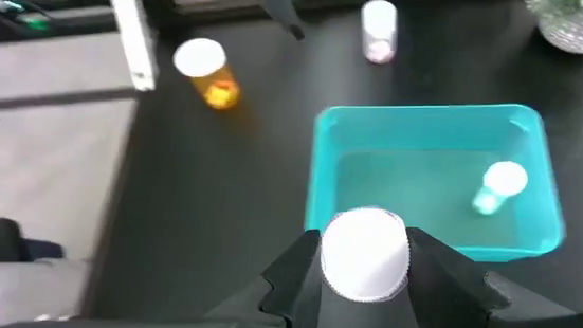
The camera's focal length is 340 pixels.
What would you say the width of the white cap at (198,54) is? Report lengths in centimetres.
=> 5.0
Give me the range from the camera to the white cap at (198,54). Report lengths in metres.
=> 0.347
